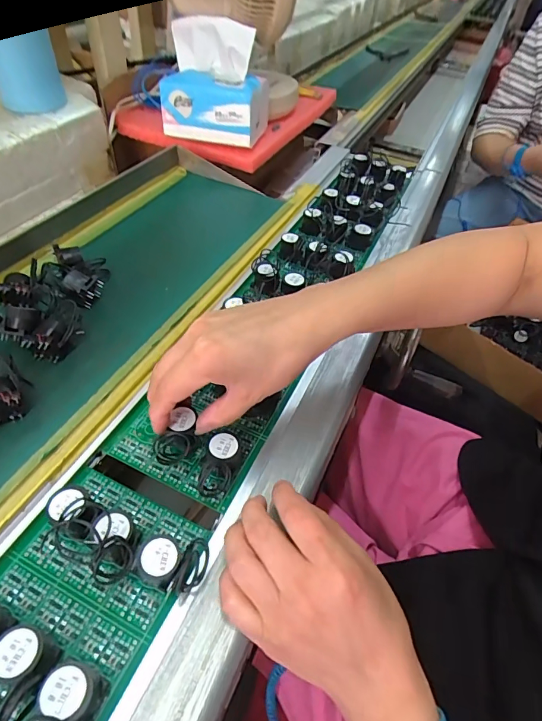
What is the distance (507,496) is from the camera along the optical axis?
1.419 ft

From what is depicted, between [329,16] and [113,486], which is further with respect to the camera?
[329,16]

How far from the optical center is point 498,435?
53.6cm

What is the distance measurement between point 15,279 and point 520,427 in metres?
0.616

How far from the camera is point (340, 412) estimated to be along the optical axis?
1.136 feet

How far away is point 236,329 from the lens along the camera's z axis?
0.839ft

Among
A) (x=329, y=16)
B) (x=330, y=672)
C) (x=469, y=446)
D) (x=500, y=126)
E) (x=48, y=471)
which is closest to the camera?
(x=330, y=672)

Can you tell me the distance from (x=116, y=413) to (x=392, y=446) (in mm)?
327

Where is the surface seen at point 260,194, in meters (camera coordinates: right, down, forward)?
(-0.014, -0.229, 0.568)

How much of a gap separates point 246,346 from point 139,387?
0.135m

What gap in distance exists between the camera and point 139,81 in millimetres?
670

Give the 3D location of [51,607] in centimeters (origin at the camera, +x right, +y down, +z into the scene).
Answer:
(-12.8, 14.5, 24.5)

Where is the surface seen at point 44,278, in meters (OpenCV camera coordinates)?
(-0.220, -0.079, 0.403)

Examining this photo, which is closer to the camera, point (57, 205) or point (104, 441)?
point (104, 441)

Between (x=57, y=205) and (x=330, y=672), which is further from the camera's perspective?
(x=57, y=205)

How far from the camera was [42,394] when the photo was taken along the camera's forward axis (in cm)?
33.7

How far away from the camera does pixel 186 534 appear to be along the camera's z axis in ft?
0.917

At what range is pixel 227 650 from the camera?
0.229m

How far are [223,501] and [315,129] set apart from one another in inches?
31.26

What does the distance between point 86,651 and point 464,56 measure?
1.677 m

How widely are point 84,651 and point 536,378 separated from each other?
58.1 cm

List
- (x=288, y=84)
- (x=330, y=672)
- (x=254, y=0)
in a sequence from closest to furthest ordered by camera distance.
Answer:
(x=330, y=672) → (x=254, y=0) → (x=288, y=84)

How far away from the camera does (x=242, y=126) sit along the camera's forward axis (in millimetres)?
559
